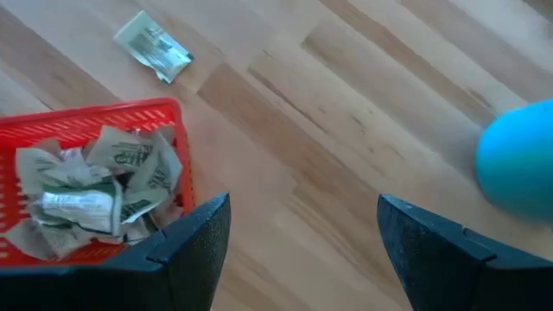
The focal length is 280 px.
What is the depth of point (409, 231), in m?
0.083
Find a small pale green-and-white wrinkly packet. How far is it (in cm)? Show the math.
Position in the image: (143, 38)
Opposite edges: (127, 24), (179, 71)
Apparent size = sqrt((179 - 127)^2 + (71 - 24)^2) = 70 px
True size ≈ 6.4 cm
Depth = focal length * true size / apparent size = 280 * 6.4 / 70 = 25.6 cm
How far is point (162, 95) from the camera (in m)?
0.246
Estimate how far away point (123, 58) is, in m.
0.247
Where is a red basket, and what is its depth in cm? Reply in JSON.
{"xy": [73, 124], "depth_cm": 20.1}
